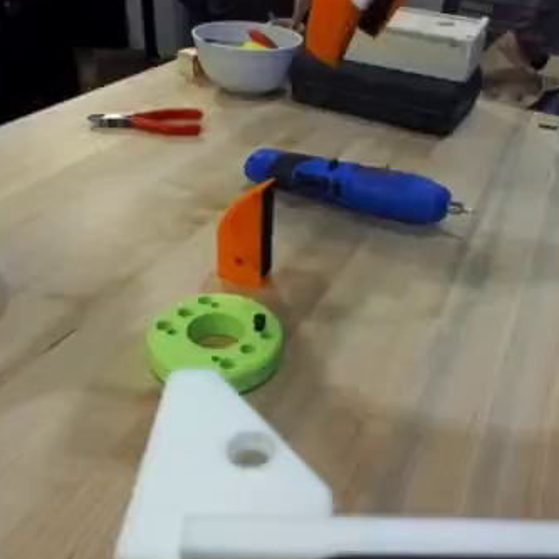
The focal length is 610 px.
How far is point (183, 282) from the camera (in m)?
0.483
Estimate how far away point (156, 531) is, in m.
0.111
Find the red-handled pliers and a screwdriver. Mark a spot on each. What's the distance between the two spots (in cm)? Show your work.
Red-handled pliers: at (173, 121), depth ≈ 74.8 cm
Screwdriver: at (386, 193), depth ≈ 57.2 cm
Gap in the image plane ≈ 27.1 cm
Depth gap = 74.8 - 57.2 = 17.6 cm
Total distance = sqrt(gap in the image plane^2 + depth gap^2) = sqrt(27.1^2 + 17.6^2) = 32.3 cm
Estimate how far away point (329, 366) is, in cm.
42.0
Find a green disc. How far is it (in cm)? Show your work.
Pixel: (215, 331)
Edges: (149, 330), (280, 349)
Apparent size = sqrt((280 - 149)^2 + (349 - 330)^2) = 132 px
Physical size ≈ 8.7 cm
Depth = focal length * physical size / apparent size = 610 * 8.7 / 132 = 40.2 cm
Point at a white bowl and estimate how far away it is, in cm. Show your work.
Pixel: (249, 71)
Edges: (198, 57), (292, 57)
Apparent size = 292 - 198 = 94 px
Physical size ≈ 12.6 cm
Depth = focal length * physical size / apparent size = 610 * 12.6 / 94 = 81.8 cm
